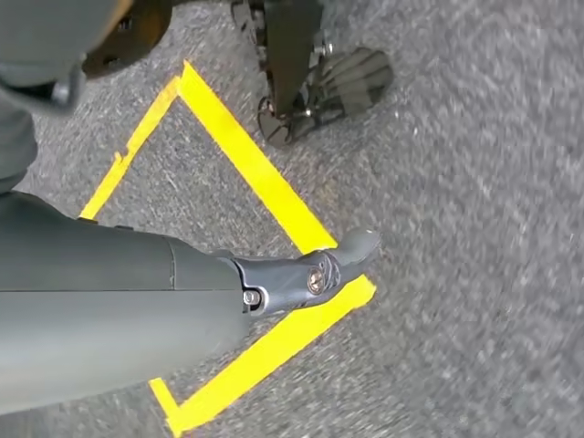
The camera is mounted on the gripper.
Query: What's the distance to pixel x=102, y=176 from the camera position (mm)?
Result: 900 millimetres from the camera.
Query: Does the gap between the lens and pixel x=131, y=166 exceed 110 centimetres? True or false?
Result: False
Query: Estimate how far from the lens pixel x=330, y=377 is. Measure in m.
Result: Pixel x=330, y=377 sits about 0.641 metres away.
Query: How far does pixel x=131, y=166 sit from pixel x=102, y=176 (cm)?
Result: Close to 10.0 centimetres.
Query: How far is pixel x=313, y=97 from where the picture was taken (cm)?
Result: 59.9 centimetres, roughly.
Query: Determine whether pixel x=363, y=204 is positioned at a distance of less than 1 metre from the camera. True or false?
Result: True
